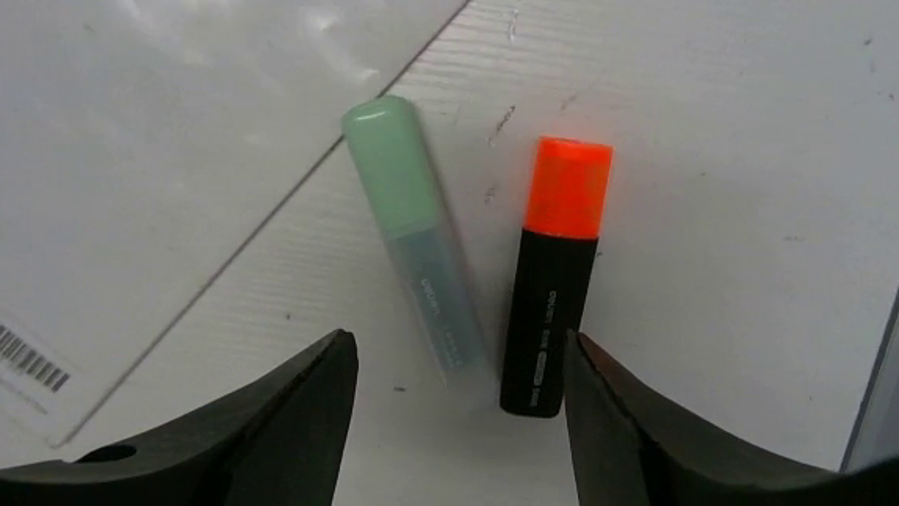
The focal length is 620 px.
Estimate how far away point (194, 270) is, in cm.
22.4
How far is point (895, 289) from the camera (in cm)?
24.2
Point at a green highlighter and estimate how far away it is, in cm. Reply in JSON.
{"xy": [384, 137], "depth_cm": 20.0}
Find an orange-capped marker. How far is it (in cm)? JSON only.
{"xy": [558, 242], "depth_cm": 21.3}
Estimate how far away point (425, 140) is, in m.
0.216
